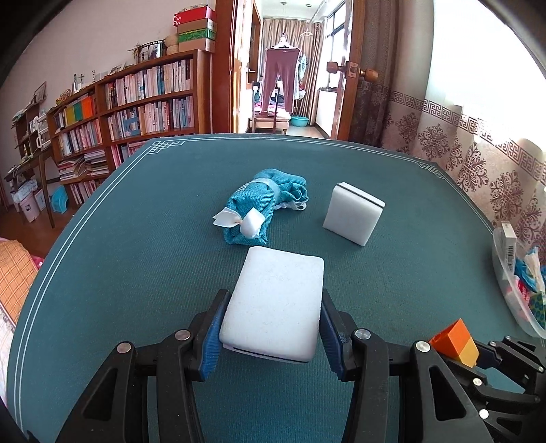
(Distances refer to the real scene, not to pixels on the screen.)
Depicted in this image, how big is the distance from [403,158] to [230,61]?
1217 mm

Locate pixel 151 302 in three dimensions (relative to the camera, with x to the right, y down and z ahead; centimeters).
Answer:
(-10.0, 5.0, 14.4)

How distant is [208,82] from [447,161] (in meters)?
1.345

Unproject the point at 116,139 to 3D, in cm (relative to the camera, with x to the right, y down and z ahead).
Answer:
(-115.7, -73.7, 108.1)

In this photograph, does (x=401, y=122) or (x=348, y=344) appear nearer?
(x=348, y=344)

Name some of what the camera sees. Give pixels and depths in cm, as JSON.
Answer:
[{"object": "white sponge block", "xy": [273, 306], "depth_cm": 9.8}, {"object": "wooden bookshelf", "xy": [136, 102], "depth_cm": 92.3}, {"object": "green tabletop", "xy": [136, 272], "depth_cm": 16.2}, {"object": "rolled teal cloth", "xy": [262, 204], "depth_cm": 18.1}]

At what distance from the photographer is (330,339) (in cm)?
8.4

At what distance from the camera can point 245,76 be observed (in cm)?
214.2

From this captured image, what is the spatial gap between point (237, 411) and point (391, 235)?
0.756ft

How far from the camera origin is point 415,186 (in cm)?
32.1

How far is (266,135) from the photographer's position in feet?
1.372

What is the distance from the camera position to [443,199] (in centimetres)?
30.7

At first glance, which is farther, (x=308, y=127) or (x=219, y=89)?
(x=308, y=127)

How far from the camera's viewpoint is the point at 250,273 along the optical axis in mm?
109

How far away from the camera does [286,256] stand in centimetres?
11.8

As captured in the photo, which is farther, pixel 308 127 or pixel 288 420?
pixel 308 127

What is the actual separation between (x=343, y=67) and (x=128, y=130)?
54.38 inches

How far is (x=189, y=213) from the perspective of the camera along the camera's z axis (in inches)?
8.77
